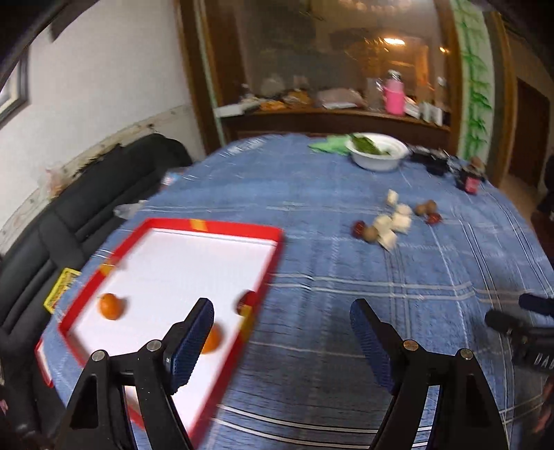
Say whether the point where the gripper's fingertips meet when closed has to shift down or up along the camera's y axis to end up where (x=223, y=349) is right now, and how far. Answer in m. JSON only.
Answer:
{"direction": "down", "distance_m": 0.062}

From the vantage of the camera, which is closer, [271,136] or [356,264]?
[356,264]

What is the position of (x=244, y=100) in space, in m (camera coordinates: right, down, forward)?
(-0.191, -0.833, 1.003)

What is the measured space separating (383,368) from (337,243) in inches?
8.43

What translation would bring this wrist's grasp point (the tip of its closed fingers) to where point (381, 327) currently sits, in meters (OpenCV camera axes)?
(0.045, 0.001, -0.050)

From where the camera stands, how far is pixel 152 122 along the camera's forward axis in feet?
3.633

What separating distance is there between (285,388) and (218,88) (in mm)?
1363

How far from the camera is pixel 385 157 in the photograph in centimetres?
37.2

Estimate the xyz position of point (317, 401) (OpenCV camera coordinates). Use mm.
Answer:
(31, 124, 136)

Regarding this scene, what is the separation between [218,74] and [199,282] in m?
1.258

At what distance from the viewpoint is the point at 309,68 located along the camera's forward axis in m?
0.806

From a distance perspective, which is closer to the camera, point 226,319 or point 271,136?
point 226,319

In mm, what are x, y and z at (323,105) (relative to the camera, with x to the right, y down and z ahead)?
(203, -622, 780)

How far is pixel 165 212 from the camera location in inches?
15.64

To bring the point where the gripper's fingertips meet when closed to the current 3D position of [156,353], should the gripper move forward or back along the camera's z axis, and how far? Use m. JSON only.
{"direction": "back", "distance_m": 0.067}

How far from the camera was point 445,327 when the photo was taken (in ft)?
0.510

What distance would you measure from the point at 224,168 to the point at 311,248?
14.99 inches

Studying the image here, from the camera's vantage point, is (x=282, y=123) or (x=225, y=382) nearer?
(x=225, y=382)

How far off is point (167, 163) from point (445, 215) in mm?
1356

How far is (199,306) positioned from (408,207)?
0.321 meters

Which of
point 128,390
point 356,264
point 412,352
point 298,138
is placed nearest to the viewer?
point 412,352

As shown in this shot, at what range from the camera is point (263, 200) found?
1.230 ft

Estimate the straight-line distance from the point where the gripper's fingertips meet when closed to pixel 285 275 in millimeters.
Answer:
112

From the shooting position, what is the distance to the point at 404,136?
64.0 centimetres

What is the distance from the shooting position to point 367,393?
132 mm

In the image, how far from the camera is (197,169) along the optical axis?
1.814 ft

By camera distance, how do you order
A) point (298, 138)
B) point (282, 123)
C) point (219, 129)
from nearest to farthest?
point (298, 138)
point (282, 123)
point (219, 129)
